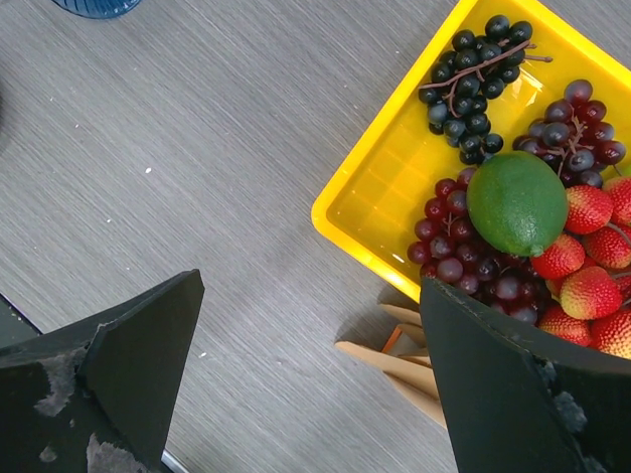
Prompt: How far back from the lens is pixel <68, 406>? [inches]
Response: Around 2.8 inches

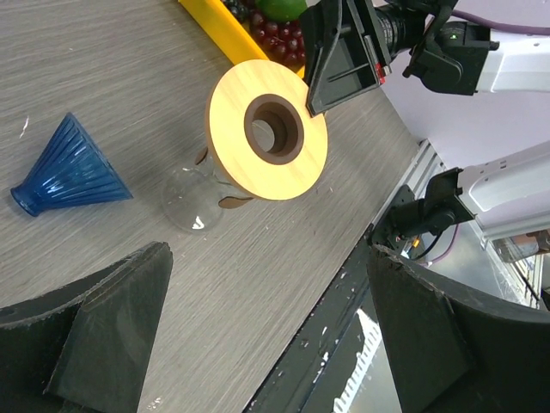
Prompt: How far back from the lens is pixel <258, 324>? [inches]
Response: Around 16.4 inches

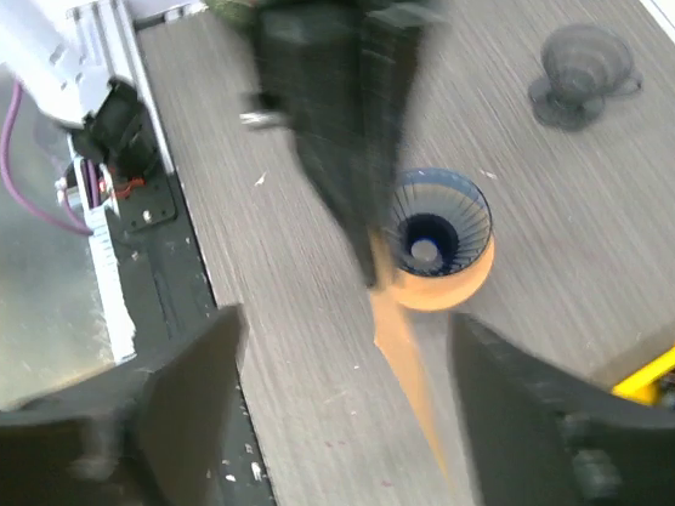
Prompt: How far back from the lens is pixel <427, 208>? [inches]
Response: Around 16.6 inches

